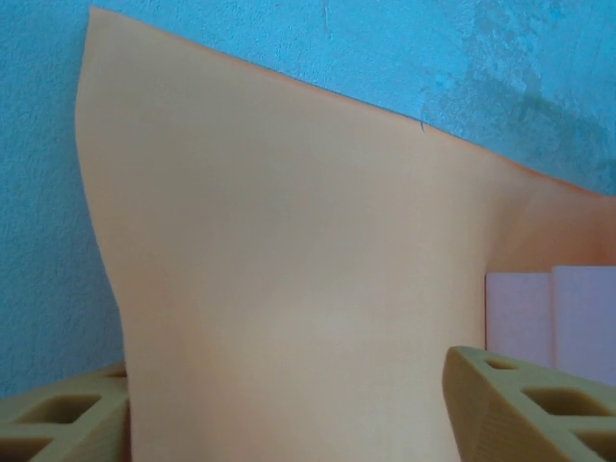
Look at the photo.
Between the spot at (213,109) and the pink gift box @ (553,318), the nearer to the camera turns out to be the spot at (213,109).
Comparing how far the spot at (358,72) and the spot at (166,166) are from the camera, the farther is the spot at (358,72).
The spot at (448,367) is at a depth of 9.3 cm.
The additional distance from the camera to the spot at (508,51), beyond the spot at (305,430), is 10.1 cm.
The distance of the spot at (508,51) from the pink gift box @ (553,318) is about 17.6 cm.
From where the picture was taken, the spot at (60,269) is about 11.6 cm away.
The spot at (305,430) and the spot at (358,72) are 16.1 cm apart.
